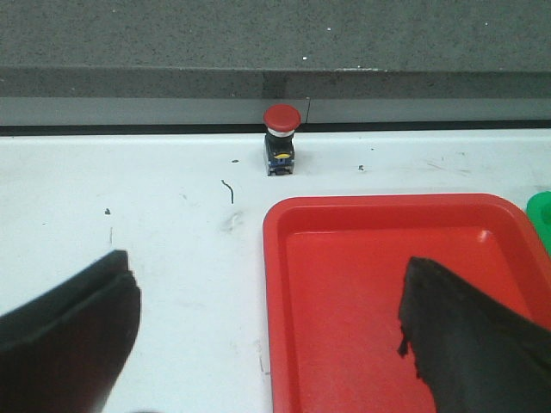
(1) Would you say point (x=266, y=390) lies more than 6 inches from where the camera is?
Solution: Yes.
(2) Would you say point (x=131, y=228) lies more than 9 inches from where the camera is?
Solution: Yes.
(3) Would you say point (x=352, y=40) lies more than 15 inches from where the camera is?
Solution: Yes.
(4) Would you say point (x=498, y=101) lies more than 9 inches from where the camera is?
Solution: Yes.
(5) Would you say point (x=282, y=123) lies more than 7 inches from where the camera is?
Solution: Yes.
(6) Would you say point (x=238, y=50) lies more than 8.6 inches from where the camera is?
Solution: Yes.
